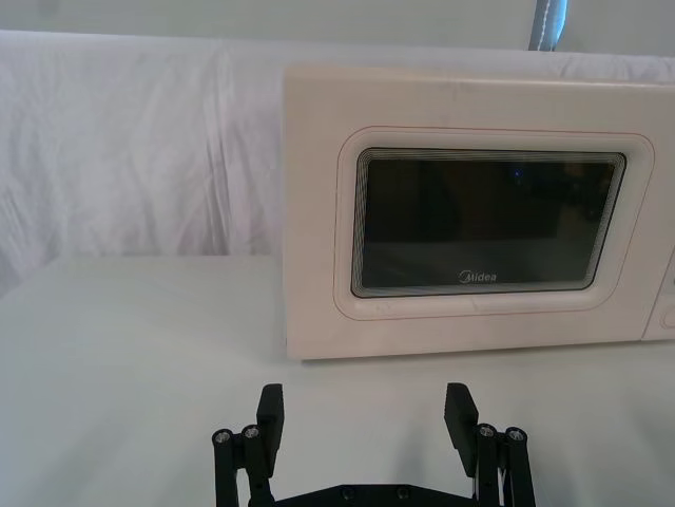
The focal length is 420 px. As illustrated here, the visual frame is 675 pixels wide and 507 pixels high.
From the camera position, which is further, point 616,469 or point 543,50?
point 543,50

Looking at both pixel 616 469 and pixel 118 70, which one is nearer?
pixel 616 469

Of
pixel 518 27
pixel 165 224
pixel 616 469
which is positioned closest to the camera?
pixel 616 469

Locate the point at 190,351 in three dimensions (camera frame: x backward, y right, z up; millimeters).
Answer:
(-407, -147, -95)

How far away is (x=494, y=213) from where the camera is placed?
34.8 cm

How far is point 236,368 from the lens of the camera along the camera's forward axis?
38.6cm

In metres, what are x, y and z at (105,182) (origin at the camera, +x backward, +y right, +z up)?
(-0.635, -0.359, 0.110)

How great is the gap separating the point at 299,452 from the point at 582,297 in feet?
0.956

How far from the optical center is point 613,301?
1.290ft

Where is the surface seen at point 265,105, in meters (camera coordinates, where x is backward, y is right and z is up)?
(-0.623, -0.113, 0.223)

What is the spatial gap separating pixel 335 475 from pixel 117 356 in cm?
24.6

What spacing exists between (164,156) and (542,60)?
0.606 meters

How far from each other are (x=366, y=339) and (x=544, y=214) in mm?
187

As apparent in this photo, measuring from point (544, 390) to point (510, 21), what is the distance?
797 millimetres

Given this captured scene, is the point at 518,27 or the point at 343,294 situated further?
the point at 518,27

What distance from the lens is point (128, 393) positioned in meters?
0.351

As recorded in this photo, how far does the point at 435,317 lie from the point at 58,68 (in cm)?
61.1

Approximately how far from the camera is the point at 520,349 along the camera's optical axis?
0.415 metres

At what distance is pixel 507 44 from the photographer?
0.871 m

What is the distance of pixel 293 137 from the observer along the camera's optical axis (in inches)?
11.40

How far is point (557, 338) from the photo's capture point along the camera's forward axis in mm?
401

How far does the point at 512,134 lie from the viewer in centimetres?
31.6

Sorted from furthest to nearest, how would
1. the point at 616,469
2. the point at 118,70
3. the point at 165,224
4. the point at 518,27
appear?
the point at 518,27
the point at 165,224
the point at 118,70
the point at 616,469
